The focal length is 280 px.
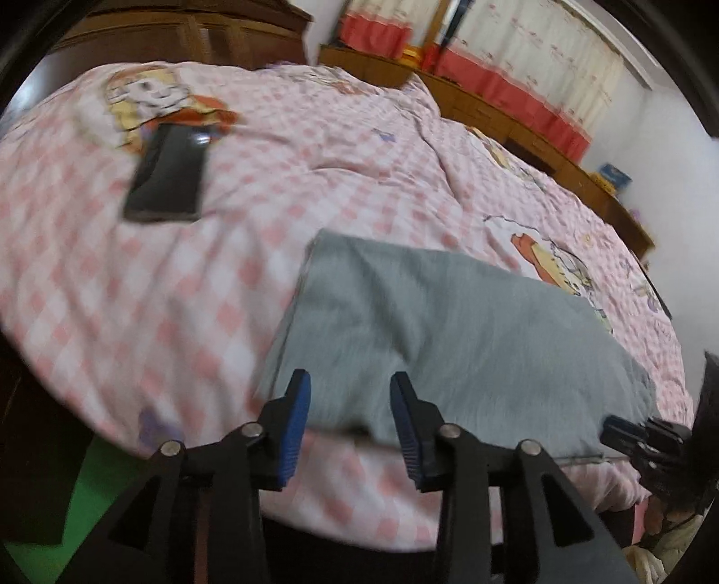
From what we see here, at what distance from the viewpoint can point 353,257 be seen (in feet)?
0.65

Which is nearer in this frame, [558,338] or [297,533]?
[297,533]

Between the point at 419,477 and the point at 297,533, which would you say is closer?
the point at 419,477

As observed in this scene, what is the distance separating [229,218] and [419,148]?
1.392 ft

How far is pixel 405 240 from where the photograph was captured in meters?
0.25

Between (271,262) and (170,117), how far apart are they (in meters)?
0.26

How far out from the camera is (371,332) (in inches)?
7.06

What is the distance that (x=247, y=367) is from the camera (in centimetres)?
15.6

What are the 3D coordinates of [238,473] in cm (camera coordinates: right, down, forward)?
(-2.8, 4.3, 5.8)

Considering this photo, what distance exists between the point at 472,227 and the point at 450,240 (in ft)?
0.42

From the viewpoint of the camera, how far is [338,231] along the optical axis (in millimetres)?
219

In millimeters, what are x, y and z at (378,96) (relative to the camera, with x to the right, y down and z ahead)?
(95, -659, 676)

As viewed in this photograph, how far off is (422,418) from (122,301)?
0.20 metres

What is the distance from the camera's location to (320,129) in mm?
380

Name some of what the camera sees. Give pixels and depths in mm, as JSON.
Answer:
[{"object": "bed", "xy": [135, 292], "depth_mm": 154}, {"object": "pants", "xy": [450, 336], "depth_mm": 191}]

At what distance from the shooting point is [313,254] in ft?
0.62

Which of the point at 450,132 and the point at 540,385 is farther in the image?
the point at 450,132

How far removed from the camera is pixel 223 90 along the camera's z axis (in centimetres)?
33.7
